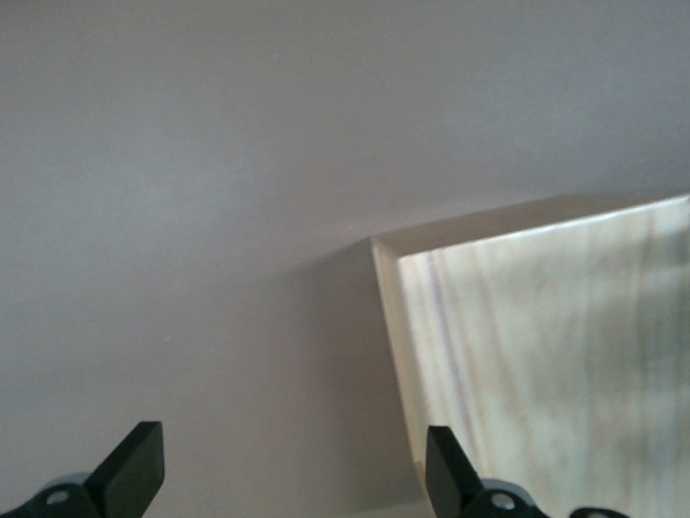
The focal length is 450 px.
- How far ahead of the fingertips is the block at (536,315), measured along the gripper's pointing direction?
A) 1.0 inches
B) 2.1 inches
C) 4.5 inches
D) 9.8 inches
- D) 9.8 inches
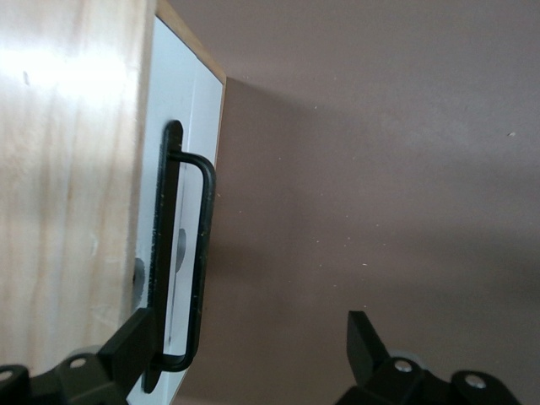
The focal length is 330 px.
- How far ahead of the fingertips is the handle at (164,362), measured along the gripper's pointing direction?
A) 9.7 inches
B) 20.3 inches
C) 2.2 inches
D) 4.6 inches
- C) 2.2 inches
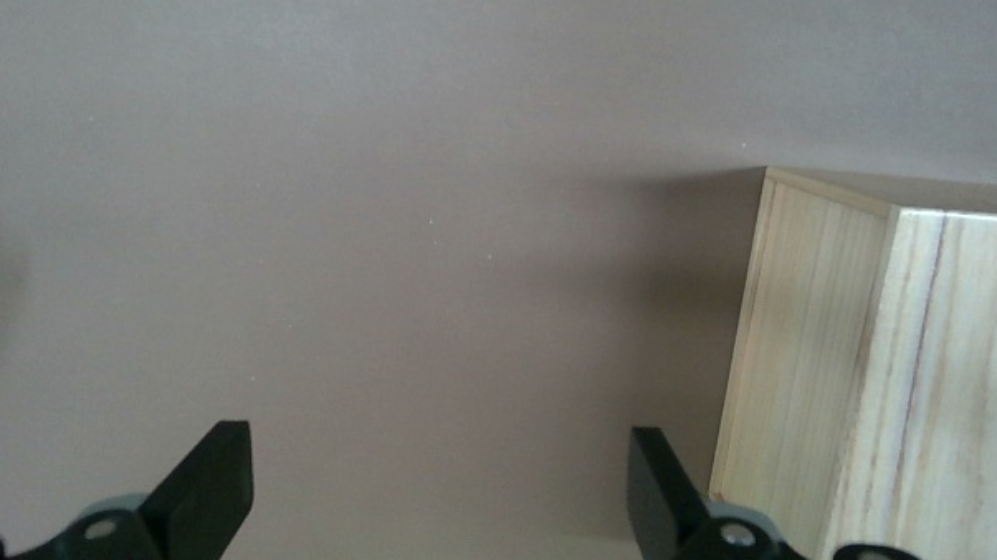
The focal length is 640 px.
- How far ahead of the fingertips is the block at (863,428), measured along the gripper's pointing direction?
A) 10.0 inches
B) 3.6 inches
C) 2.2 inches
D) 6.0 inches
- A) 10.0 inches
